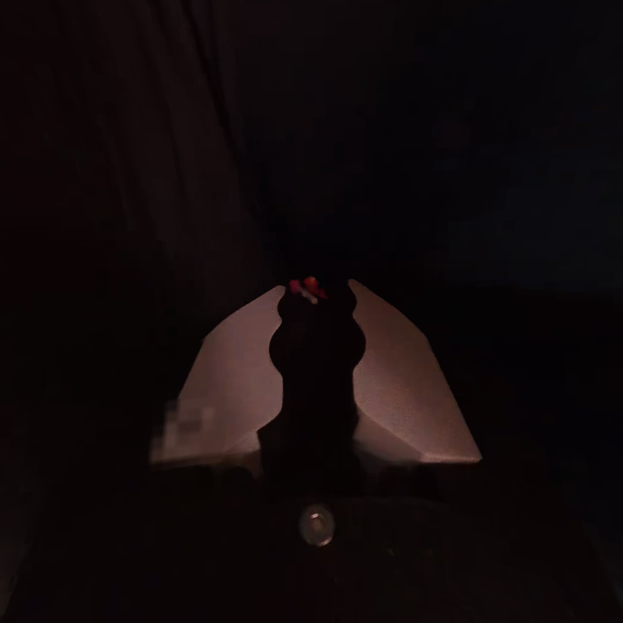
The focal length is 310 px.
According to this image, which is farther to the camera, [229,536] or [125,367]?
[125,367]

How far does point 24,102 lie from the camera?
8.0 centimetres

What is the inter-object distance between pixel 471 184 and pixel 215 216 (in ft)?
0.283

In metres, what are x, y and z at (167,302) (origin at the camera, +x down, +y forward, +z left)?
(-0.003, 0.105, 0.048)

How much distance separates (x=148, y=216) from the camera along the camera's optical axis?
100 mm

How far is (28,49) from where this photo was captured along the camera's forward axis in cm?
8.0

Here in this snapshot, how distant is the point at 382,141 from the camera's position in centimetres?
9.2

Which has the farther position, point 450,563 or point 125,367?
point 125,367

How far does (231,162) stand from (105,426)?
99 millimetres

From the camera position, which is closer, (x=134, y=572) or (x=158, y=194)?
(x=134, y=572)

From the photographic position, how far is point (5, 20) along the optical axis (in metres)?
0.078

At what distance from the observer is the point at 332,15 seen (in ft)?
0.270

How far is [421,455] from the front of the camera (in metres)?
0.063

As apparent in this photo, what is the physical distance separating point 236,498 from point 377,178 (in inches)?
3.71

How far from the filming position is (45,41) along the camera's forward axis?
8.2cm

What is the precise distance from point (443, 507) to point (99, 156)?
121 millimetres

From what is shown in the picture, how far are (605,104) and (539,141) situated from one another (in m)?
0.013

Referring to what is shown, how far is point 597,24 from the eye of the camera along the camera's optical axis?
0.202 ft

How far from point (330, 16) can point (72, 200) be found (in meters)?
0.086

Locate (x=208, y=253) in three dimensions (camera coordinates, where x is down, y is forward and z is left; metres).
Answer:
(-0.021, 0.114, 0.038)

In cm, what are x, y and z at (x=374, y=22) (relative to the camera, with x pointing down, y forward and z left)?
(-7.5, 7.9, -1.6)
